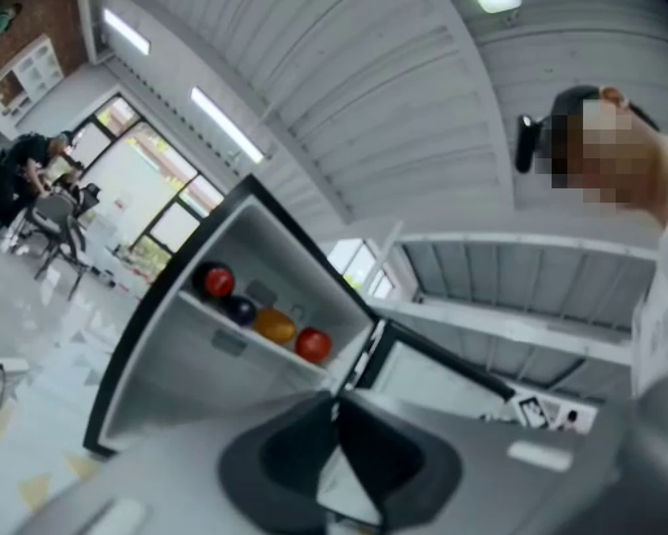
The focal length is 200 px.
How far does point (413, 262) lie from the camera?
1.197 m

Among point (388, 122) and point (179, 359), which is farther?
point (388, 122)

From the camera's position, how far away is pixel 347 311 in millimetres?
453

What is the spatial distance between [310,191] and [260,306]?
8.550 ft

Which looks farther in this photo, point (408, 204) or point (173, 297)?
point (408, 204)

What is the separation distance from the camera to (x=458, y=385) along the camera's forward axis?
363 millimetres

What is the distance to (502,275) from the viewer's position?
84.3cm

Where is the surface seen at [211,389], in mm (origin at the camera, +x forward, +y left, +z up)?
(382, 306, -293)

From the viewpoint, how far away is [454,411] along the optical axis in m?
0.337

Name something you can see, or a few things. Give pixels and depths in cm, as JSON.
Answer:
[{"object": "open white-walled fridge", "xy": [174, 383], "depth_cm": 32.9}]

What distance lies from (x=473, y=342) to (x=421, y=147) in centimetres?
160.3

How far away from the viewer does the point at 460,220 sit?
64.10 inches

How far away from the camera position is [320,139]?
6.471ft

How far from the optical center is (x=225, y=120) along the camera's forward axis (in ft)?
5.838

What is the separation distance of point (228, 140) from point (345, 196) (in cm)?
205.6

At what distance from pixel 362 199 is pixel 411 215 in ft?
2.146

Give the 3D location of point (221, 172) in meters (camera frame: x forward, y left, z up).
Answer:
(3.135, 1.984, 1.755)

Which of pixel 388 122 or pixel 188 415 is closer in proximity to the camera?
pixel 188 415
